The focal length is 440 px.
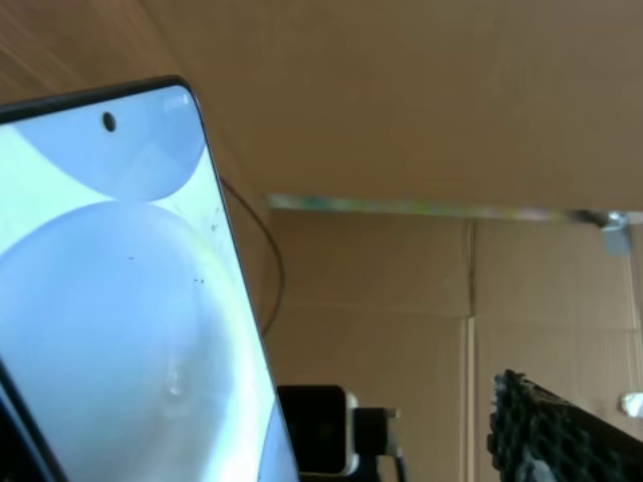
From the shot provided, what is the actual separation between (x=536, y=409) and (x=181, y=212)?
0.263 ft

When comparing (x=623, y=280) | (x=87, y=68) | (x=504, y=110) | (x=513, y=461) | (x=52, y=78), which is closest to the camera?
(x=513, y=461)

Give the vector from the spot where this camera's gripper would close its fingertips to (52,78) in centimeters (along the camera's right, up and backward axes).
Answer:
(-19.8, 15.8, -22.3)

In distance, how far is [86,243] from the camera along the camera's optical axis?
0.07 m

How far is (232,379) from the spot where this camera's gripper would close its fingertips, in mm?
21

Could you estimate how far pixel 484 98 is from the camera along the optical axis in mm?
573

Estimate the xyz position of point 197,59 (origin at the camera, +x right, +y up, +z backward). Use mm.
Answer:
(-151, 220, -519)

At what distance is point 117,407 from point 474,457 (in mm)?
925

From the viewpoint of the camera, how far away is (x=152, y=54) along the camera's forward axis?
0.46m

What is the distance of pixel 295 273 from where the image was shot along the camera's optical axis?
978mm

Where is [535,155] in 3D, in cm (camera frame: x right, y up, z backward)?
(33.6, 13.4, -70.6)

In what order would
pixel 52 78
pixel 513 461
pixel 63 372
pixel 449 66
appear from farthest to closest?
1. pixel 449 66
2. pixel 52 78
3. pixel 513 461
4. pixel 63 372

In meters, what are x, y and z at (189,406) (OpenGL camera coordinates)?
(-0.028, -0.035, -0.090)

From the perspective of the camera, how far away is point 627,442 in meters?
0.07

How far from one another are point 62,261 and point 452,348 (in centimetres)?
91.6

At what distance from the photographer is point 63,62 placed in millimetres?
328

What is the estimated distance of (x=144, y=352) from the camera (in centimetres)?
7.8

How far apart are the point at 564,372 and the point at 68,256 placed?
98.4cm

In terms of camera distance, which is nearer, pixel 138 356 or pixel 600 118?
pixel 138 356

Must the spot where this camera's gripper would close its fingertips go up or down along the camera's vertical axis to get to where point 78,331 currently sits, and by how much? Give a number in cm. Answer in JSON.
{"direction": "up", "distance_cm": 2.0}

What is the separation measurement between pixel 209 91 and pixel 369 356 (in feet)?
1.99

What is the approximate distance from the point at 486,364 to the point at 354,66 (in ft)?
2.13

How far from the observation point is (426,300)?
929 mm

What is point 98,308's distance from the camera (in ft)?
0.22

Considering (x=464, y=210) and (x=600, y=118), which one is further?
(x=464, y=210)

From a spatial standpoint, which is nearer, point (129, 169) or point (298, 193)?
point (129, 169)

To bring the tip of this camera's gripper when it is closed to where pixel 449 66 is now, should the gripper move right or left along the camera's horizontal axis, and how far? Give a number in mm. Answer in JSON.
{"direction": "right", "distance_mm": 156}
